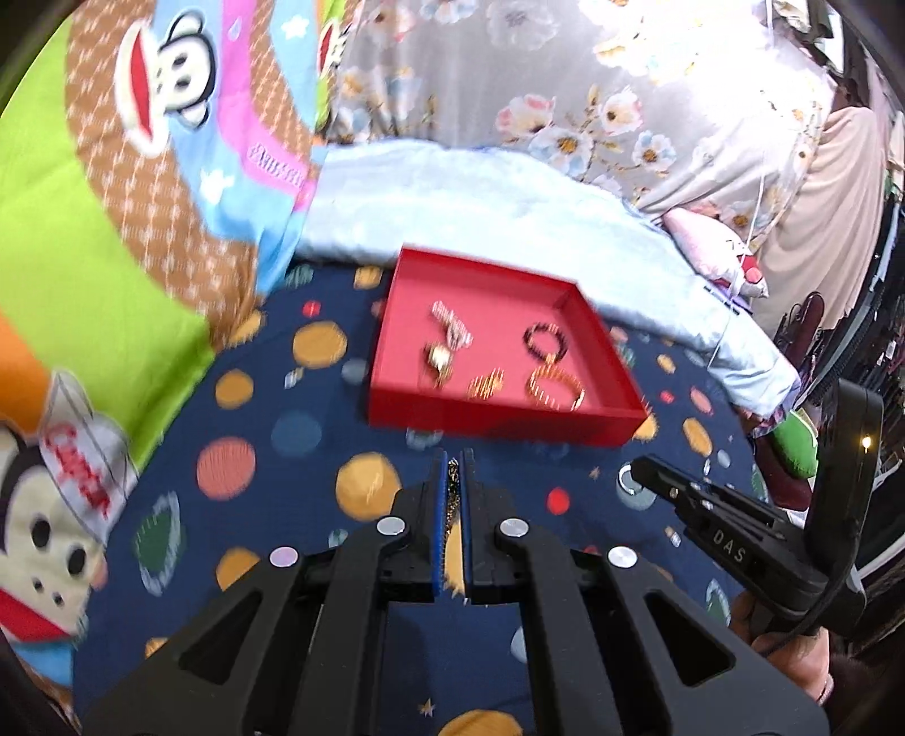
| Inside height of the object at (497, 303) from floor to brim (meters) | 0.05 |
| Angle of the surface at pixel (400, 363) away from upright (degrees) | 89 |
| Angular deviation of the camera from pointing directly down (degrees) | 49 |
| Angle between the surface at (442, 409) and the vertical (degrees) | 0 |
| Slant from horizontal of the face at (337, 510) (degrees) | 0 |
